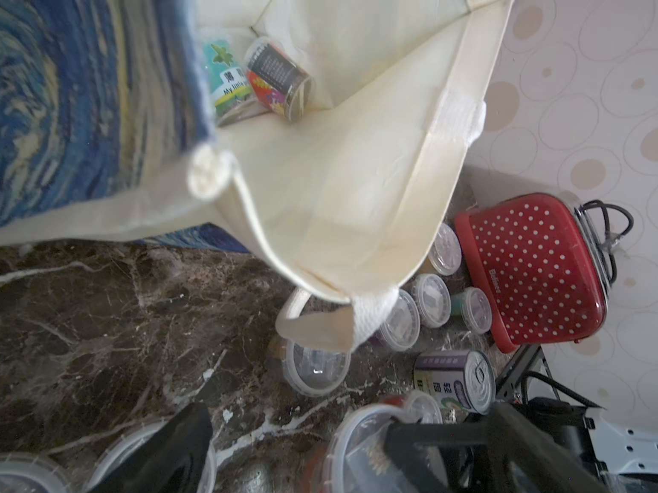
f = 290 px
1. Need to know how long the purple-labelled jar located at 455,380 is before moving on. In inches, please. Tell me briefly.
About 4.4 inches.
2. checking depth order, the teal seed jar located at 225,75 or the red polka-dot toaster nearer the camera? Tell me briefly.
Closer: the teal seed jar
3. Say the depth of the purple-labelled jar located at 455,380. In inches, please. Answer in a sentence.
The depth is 14.4 inches.
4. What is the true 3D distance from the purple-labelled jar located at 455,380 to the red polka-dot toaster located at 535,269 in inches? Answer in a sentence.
My estimate is 10.2 inches.
